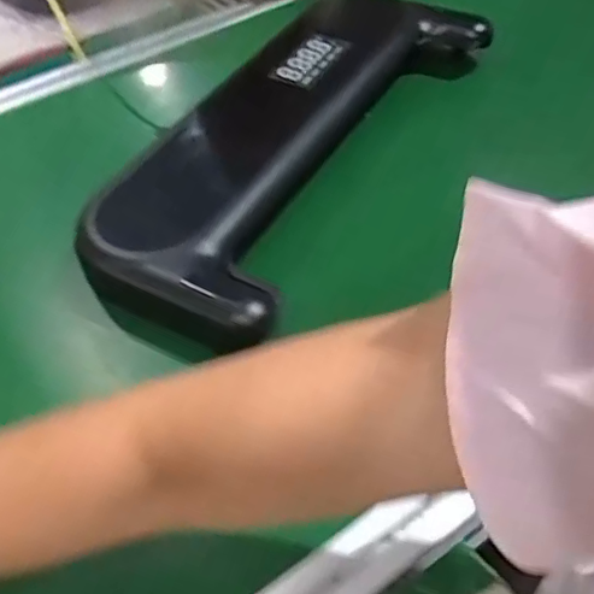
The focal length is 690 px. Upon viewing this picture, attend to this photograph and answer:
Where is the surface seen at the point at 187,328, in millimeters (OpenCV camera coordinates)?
(-83, 24, 531)

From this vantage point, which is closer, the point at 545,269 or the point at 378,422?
the point at 545,269

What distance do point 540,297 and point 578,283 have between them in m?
0.014

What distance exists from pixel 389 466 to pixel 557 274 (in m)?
0.099

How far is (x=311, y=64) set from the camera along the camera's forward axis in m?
0.693

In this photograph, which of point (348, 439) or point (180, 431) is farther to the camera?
point (180, 431)

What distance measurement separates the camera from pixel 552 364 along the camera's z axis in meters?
0.199

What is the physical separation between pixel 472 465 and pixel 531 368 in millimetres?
38

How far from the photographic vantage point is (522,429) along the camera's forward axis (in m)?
0.203

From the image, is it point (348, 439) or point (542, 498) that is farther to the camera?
point (348, 439)

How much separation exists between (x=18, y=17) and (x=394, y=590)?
82.3 centimetres

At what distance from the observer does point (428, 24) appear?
2.418ft

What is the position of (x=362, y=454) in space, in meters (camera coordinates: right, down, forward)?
(0.024, 0.059, 0.257)

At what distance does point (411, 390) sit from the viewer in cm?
24.5

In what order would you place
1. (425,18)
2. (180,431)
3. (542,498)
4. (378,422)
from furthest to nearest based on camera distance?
(425,18) > (180,431) > (378,422) > (542,498)

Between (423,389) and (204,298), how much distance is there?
300mm

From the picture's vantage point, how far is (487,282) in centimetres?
21.8

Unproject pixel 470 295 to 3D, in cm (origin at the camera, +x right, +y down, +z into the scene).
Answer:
(5.7, 0.0, 22.2)

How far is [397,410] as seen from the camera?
9.77 inches

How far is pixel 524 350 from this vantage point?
20.7cm

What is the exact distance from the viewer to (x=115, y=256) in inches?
21.53

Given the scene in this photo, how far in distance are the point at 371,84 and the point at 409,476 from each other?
0.560 m

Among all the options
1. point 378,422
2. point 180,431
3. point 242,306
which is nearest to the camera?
point 378,422
